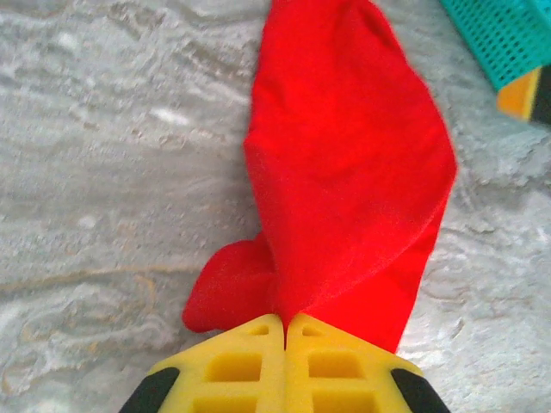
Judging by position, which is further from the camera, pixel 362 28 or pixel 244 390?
pixel 362 28

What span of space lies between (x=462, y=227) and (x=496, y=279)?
61 millimetres

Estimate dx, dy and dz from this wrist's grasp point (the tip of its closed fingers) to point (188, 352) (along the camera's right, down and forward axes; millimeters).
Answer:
(-20, -5, -23)

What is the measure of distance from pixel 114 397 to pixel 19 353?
6.1 cm

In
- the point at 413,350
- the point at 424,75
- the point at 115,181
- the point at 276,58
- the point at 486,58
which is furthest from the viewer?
the point at 486,58

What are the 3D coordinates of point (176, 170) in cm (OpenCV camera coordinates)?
(-8.5, -3.0, 27.7)

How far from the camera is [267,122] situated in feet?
1.030

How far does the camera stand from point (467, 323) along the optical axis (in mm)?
311

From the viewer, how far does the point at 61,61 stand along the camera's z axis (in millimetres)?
281

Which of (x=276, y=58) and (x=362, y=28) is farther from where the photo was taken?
(x=362, y=28)

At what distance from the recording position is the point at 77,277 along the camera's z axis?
22.3 centimetres

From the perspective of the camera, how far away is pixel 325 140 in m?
0.322

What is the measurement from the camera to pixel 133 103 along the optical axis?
0.288 m

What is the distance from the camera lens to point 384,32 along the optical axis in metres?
0.394

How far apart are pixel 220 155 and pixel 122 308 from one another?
0.473ft

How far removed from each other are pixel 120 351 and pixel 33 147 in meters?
0.161

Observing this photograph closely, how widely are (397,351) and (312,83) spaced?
26.6cm

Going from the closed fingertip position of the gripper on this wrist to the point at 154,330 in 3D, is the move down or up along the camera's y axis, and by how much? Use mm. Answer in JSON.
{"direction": "down", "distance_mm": 48}

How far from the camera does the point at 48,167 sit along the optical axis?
0.245m

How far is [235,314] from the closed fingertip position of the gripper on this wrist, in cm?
13.1

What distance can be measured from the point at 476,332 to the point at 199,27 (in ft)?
1.330

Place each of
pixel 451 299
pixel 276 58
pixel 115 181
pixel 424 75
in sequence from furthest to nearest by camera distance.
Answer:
pixel 424 75 > pixel 276 58 > pixel 451 299 > pixel 115 181

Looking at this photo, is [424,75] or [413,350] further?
[424,75]

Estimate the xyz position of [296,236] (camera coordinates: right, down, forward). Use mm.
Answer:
(12, 21, 249)

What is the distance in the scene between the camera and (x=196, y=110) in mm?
306

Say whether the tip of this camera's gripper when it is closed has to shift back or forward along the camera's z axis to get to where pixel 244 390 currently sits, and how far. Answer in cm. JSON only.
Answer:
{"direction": "back", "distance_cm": 3.3}

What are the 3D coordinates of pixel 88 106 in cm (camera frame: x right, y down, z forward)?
(-15.6, -8.2, 27.3)
